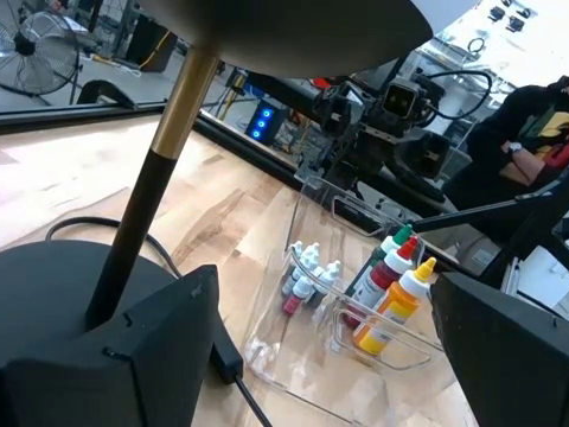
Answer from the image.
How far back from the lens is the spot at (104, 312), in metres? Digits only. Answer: 0.231
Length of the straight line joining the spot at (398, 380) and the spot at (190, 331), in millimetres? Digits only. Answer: 295
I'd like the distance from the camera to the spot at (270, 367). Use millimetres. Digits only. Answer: 295
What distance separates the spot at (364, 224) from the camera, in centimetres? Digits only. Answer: 62.9
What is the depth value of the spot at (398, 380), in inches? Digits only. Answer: 12.8
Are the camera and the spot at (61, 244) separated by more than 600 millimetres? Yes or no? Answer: No.
